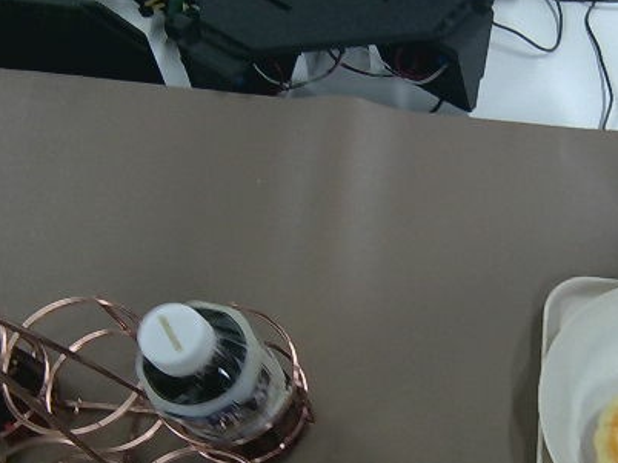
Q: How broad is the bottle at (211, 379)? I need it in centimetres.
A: about 6.1 cm
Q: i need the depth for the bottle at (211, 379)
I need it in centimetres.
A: about 34.1 cm
